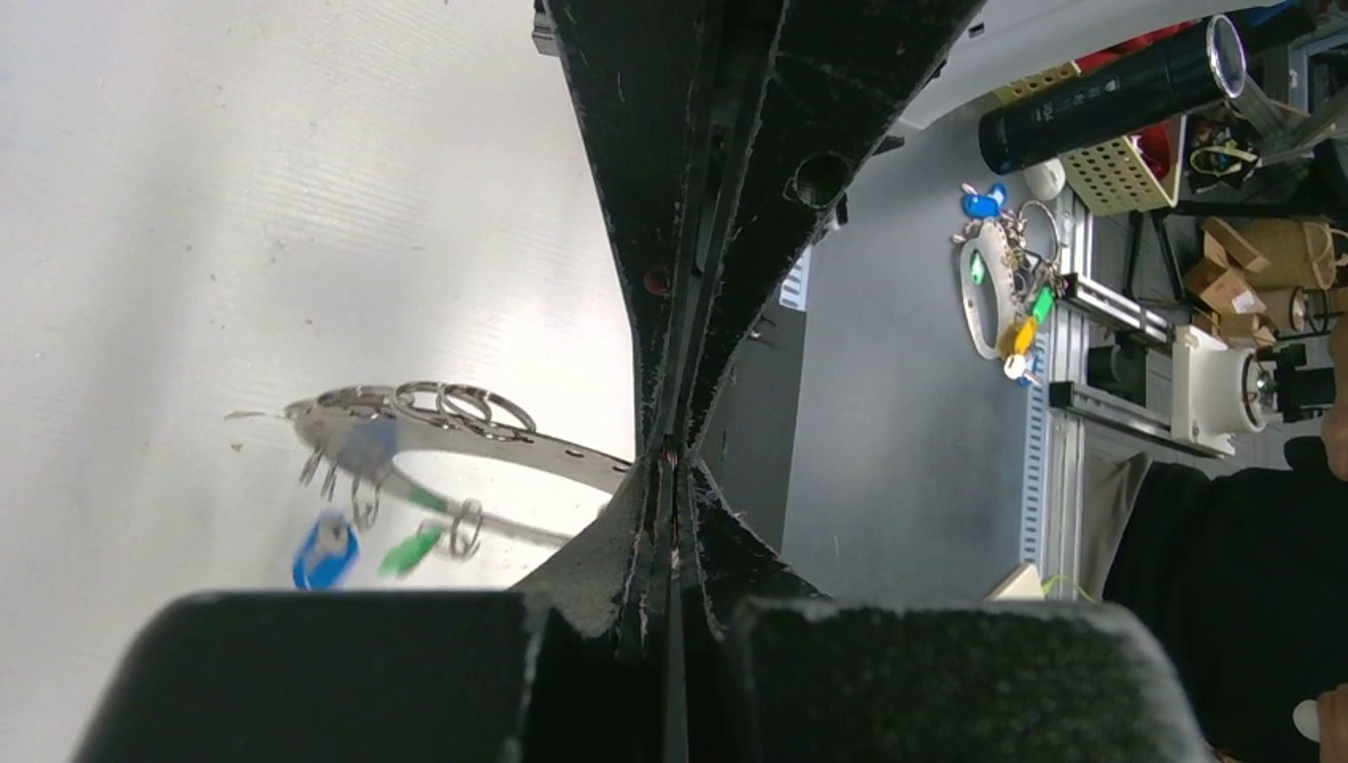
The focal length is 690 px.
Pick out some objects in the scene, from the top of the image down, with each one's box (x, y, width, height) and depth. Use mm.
- cardboard box: [1203, 218, 67, 55]; 2779 mm
- cardboard box: [1184, 259, 81, 56]; 2746 mm
- cardboard box: [1194, 313, 82, 34]; 2799 mm
- blue key tag: [292, 507, 67, 84]; 363 mm
- green key tag: [378, 525, 67, 52]; 381 mm

